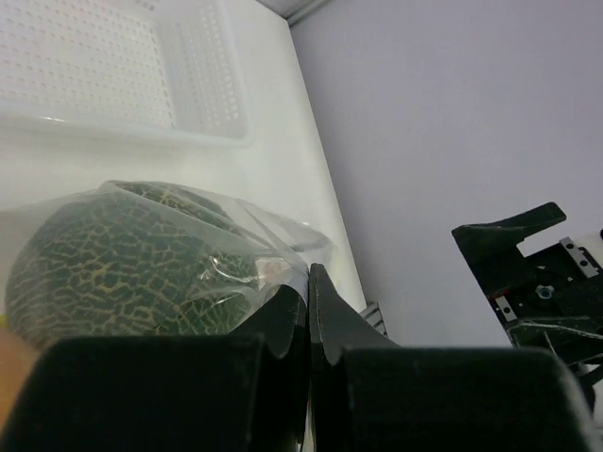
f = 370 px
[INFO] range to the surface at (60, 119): 28.3 centimeters.
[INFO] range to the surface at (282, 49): 81.4 centimeters.
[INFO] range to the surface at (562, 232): 64.9 centimeters.
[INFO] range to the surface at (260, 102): 68.7 centimeters.
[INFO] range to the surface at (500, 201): 69.6 centimeters.
